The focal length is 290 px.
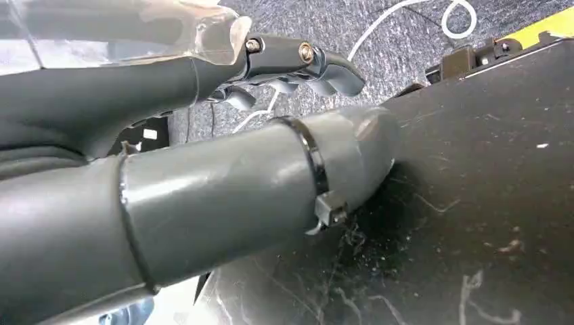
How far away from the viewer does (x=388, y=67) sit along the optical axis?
62.6cm

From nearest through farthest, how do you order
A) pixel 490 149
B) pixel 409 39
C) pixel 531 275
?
1. pixel 531 275
2. pixel 490 149
3. pixel 409 39

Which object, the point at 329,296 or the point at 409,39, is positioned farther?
the point at 409,39

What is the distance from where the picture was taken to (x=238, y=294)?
0.219 feet

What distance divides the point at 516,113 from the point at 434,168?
23mm

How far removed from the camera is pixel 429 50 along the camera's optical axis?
22.36 inches

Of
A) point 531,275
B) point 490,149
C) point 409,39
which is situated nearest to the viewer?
point 531,275

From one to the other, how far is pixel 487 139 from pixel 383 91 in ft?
2.013

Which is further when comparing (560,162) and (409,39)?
(409,39)

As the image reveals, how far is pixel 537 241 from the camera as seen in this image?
3.7 centimetres

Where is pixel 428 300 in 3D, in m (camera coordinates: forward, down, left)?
(0.040, 0.019, -0.019)

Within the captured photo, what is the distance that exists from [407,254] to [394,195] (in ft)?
0.055

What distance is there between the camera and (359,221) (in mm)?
61

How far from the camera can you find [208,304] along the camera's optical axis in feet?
0.233

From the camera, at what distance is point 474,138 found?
6.4 cm

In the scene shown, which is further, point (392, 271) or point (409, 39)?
point (409, 39)

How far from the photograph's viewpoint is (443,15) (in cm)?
54.6

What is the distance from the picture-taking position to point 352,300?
4.7 cm

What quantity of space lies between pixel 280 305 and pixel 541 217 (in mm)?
45

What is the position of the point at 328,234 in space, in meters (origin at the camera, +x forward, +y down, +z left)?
(0.063, 0.015, -0.008)

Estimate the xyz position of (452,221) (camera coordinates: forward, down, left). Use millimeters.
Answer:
(47, 9, -26)

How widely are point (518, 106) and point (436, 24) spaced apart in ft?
1.956

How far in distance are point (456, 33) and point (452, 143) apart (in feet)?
1.931
